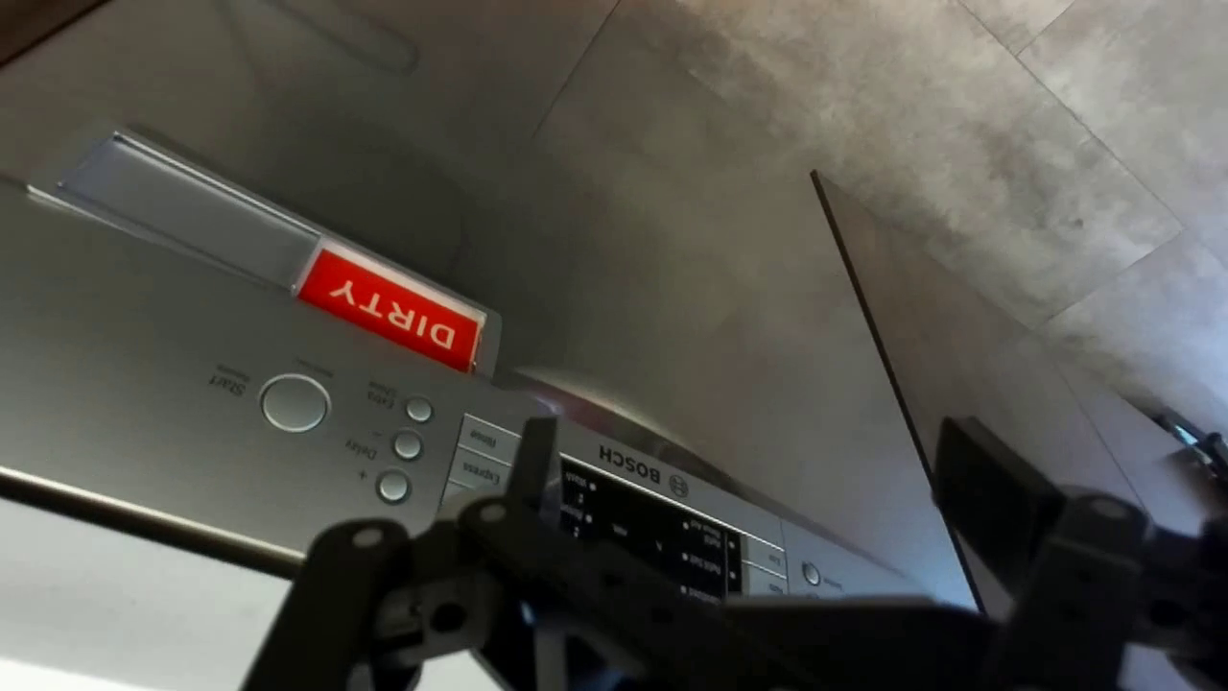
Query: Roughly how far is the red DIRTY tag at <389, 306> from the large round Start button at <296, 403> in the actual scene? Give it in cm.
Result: About 7.2 cm, straight-line.
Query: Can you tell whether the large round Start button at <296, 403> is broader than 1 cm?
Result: Yep.
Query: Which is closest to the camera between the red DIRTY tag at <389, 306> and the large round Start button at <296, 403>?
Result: It's the large round Start button.
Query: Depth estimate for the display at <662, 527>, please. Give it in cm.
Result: Looks like 31.5 cm.
